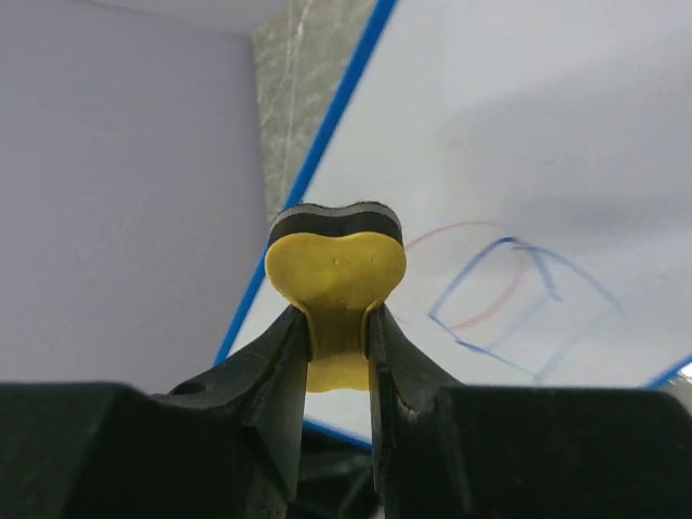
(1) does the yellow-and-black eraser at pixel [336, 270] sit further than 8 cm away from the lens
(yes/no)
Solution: yes
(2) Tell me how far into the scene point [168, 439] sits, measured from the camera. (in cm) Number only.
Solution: 4.2
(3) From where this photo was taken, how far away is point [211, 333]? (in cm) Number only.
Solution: 64.4
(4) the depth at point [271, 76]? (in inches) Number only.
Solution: 22.7
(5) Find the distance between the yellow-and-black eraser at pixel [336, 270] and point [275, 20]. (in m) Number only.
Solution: 0.542
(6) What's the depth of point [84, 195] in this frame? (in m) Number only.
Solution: 0.536
